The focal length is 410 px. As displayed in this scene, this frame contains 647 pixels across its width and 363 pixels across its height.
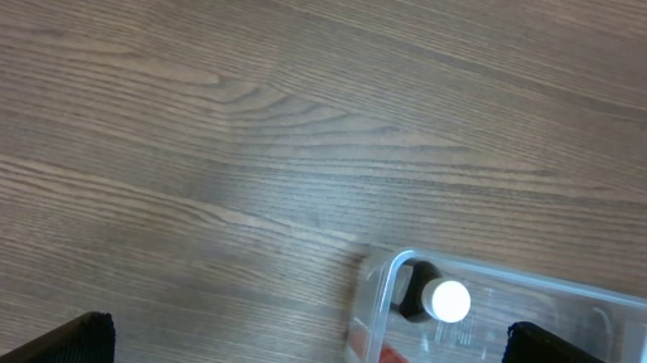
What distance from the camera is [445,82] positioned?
1.452ft

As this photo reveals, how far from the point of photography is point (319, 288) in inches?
15.49

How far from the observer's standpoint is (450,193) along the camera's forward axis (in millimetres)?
431

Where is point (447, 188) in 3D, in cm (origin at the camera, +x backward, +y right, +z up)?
(-43.1, 12.8, -0.7)

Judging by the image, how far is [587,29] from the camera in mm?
486

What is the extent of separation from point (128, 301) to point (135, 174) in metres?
0.115

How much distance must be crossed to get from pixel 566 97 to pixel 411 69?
187mm

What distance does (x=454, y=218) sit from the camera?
42.9cm

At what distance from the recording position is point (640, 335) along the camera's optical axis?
42.9cm

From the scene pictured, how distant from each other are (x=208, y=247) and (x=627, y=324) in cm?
46.0

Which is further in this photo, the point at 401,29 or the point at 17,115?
the point at 401,29

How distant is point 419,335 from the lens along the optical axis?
0.406 metres

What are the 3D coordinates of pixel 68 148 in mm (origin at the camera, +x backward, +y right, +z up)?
(-360, -230, 30)

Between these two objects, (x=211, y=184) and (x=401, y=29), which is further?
(x=401, y=29)

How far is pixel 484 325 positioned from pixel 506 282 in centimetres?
5.0

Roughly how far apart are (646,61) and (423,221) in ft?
1.128

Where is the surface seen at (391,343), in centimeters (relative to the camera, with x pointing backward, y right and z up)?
(-40.1, 6.7, -15.9)

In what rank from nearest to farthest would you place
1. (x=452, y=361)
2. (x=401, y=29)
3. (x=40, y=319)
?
1. (x=40, y=319)
2. (x=452, y=361)
3. (x=401, y=29)

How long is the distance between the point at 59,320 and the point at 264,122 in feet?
0.834

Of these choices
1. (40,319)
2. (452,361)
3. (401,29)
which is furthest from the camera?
(401,29)

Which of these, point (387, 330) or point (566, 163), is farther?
point (566, 163)

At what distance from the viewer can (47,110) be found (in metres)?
0.359

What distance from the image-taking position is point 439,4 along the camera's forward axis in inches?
17.72
